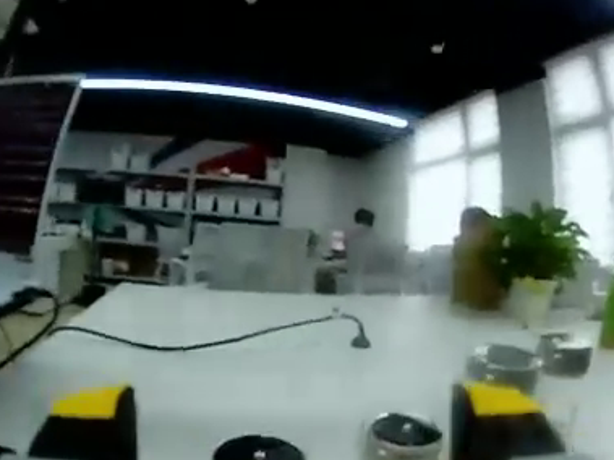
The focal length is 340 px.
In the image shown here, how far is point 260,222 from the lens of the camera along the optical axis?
5197 millimetres

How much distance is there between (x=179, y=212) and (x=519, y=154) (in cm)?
456.3

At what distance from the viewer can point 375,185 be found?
5492 mm

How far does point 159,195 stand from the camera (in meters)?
4.833

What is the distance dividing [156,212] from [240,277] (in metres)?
3.899

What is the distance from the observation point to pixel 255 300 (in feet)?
3.213

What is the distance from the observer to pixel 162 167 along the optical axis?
4941 millimetres

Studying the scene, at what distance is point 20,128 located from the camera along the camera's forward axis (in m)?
0.274

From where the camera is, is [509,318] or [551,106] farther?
[551,106]

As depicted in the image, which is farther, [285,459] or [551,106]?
[551,106]

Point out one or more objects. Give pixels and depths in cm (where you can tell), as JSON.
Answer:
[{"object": "black cable", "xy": [200, 345]}, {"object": "white table", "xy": [255, 374], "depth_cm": 42.6}]

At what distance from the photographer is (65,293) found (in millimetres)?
2939

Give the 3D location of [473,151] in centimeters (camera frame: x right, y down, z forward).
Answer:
(181.8, -86.2, 329.9)

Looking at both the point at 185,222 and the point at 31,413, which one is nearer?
the point at 31,413

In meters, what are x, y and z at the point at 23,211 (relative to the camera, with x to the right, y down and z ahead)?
(-0.296, -0.022, 0.261)

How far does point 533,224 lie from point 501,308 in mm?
326

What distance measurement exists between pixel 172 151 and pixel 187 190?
71.0 cm

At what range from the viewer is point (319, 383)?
0.419 meters
